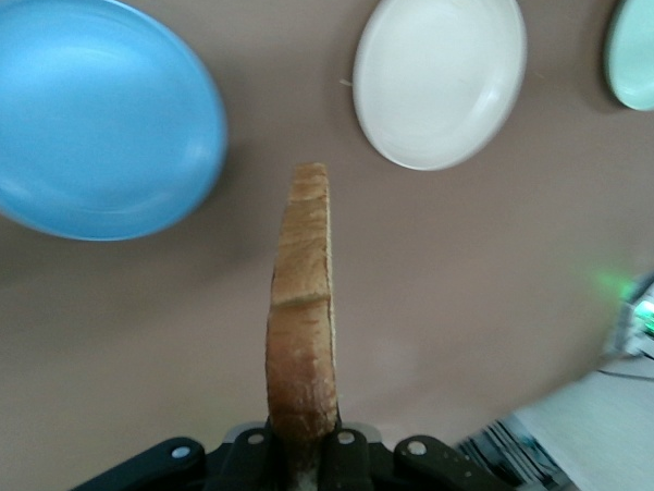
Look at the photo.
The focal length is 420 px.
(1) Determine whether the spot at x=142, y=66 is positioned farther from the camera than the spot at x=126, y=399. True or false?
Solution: False.
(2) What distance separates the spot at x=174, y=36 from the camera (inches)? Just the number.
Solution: 13.0
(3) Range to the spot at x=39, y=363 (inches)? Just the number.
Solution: 17.6
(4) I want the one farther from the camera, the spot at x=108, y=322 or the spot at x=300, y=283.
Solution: spot at x=108, y=322
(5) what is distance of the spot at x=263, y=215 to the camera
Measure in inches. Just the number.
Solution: 18.1
